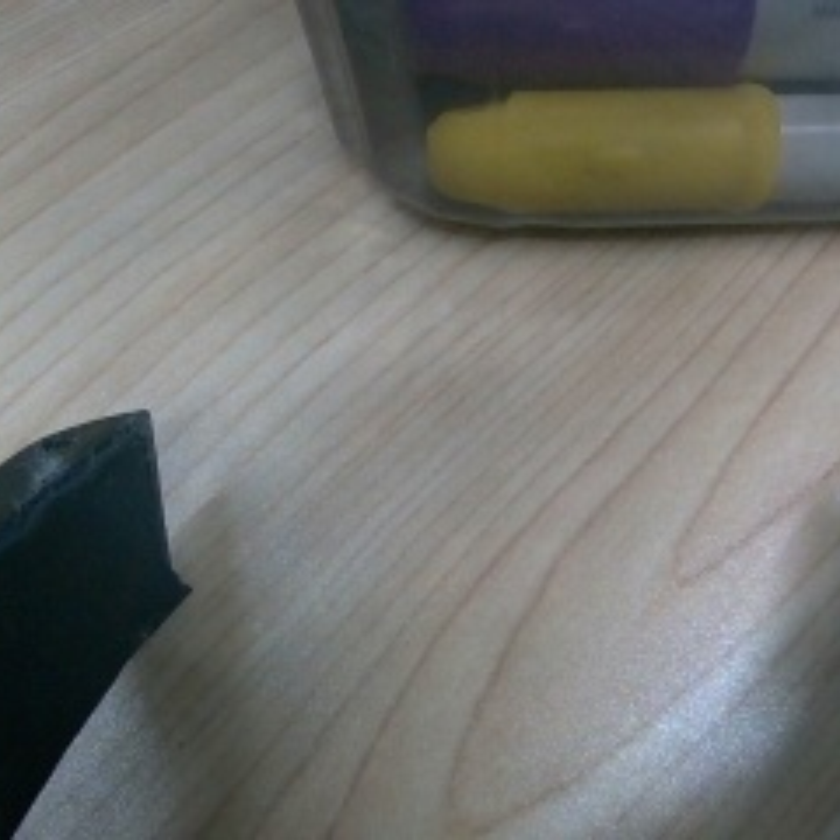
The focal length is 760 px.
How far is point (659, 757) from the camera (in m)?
0.089
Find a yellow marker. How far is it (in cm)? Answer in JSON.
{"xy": [554, 152], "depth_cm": 10.3}
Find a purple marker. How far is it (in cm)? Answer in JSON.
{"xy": [488, 43], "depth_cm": 9.2}
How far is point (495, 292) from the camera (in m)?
0.116
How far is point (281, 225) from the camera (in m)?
0.120
